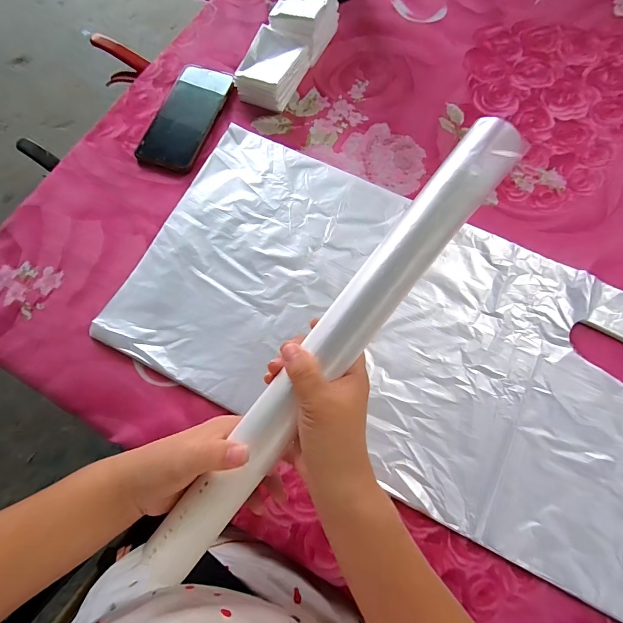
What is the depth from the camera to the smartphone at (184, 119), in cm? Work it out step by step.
Opposite edges: (209, 70), (159, 167)
Physical size across the line of sight ~ 14.5 cm
Size in the image = sqrt((209 - 159)**2 + (167 - 70)**2) = 109 px
Focal length ~ 350 px
Depth = focal length * physical size / size in the image = 350 * 14.5 / 109 = 46.6 cm
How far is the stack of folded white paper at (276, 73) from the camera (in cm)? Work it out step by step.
Opposite edges: (291, 35), (252, 104)
Physical size across the line of sight ~ 10.3 cm
Size in the image = sqrt((291 - 252)**2 + (104 - 35)**2) = 79 px
Depth = focal length * physical size / size in the image = 350 * 10.3 / 79 = 45.6 cm
